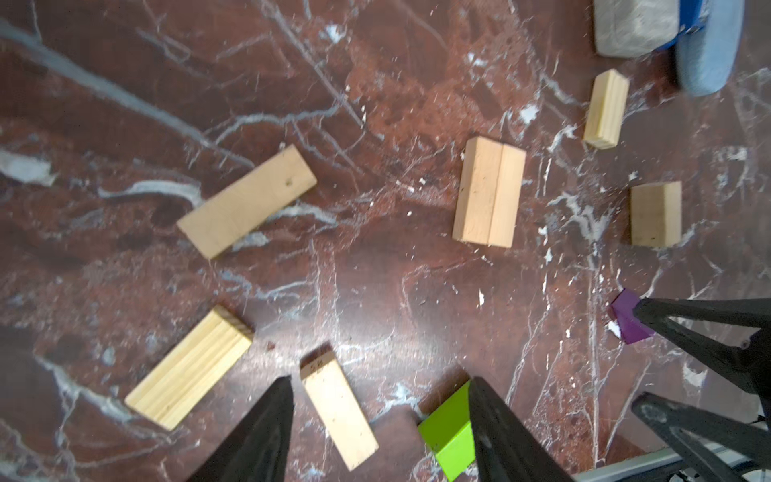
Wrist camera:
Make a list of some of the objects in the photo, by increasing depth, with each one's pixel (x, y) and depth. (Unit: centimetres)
1. wooden block: [165, 396], 15.0 cm
2. wooden block: [235, 211], 15.6 cm
3. wooden block: [323, 379], 18.0 cm
4. green block: [447, 432], 20.6 cm
5. wooden block: [492, 172], 21.3 cm
6. wooden block: [606, 109], 25.4 cm
7. wooden block: [655, 208], 27.9 cm

